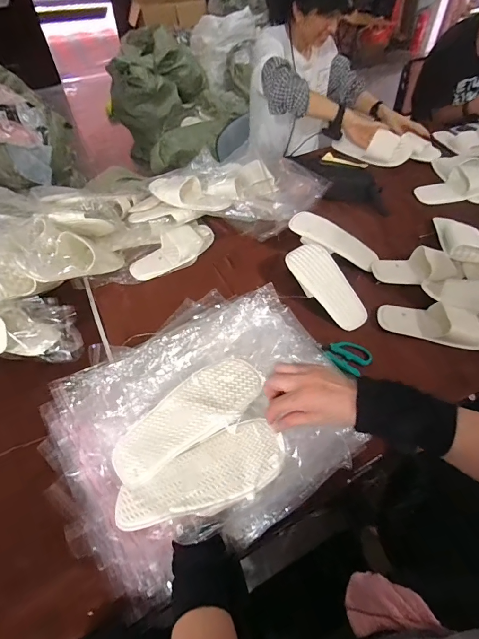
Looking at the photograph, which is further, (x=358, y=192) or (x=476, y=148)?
(x=476, y=148)

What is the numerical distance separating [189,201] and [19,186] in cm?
173.5

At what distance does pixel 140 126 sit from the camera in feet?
8.201

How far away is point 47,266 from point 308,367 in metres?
0.551

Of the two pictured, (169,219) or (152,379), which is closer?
(152,379)

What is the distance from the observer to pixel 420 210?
1.047 metres

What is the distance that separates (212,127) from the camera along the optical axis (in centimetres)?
165.2

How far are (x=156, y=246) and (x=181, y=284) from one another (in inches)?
5.87

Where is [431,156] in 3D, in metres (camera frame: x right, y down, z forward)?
(0.658, -0.556, 1.204)

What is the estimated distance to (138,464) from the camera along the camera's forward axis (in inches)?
20.37

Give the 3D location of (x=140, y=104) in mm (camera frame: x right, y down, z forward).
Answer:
(-658, -1427, 2410)

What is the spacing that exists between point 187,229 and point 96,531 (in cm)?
67.9

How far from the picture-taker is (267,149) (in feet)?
4.593

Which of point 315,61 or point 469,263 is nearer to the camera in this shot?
point 469,263

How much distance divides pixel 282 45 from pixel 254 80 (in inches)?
5.41

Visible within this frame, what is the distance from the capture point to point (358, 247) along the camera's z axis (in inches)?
34.78

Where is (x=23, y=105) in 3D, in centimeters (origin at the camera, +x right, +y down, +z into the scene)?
(-127.2, -125.8, 215.2)

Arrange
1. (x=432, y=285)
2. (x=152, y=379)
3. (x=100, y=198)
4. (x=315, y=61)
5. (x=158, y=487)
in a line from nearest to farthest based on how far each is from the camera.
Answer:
1. (x=158, y=487)
2. (x=152, y=379)
3. (x=432, y=285)
4. (x=100, y=198)
5. (x=315, y=61)

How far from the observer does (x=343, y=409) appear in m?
0.409

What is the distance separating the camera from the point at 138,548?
47.5 centimetres

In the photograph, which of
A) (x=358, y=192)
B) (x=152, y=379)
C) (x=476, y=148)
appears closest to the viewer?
(x=152, y=379)

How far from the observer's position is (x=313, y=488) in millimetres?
512

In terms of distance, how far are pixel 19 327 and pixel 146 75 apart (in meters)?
2.341
